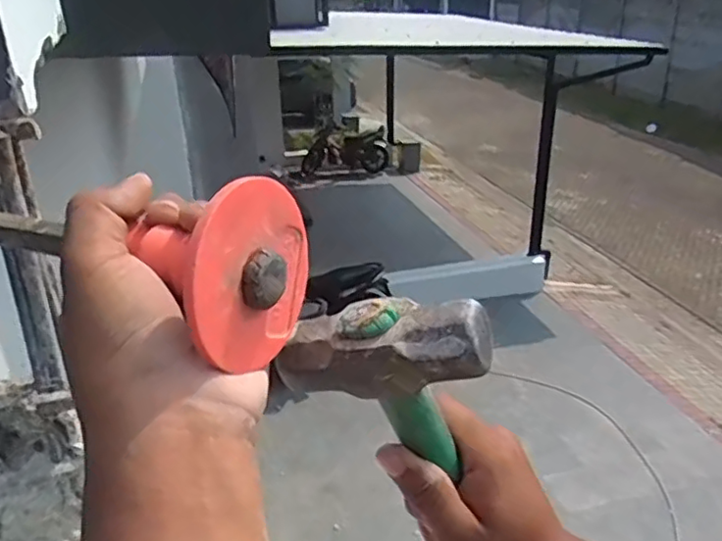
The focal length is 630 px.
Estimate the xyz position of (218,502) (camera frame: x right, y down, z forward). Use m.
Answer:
(-0.050, 0.081, 0.220)

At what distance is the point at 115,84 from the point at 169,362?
2.29 metres

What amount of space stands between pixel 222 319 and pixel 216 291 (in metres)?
0.01

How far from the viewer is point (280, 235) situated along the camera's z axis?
267 mm

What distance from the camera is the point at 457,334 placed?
258 mm

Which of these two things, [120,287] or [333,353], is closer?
[120,287]

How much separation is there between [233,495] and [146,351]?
60mm

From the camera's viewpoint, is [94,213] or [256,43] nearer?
[94,213]

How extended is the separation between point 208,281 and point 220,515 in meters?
0.08

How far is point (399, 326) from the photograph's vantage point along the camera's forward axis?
27.1 centimetres

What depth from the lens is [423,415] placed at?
0.992 feet

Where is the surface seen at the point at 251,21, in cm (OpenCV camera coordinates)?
(-17.9, -40.9, 103.5)

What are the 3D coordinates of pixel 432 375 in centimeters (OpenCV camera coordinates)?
(3.1, 4.5, 26.8)

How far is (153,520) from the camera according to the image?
20.8cm

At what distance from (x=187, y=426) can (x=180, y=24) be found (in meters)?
0.98

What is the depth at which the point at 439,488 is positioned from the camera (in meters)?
0.31

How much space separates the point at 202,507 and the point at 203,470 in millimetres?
12

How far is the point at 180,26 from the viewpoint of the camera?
1058mm

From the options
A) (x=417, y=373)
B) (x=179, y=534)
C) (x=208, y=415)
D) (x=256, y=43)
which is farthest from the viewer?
(x=256, y=43)

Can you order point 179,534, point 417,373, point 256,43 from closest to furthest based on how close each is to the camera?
1. point 179,534
2. point 417,373
3. point 256,43

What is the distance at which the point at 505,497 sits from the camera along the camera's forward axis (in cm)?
31.4

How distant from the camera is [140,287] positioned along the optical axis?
23.7 cm

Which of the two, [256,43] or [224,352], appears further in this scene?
[256,43]
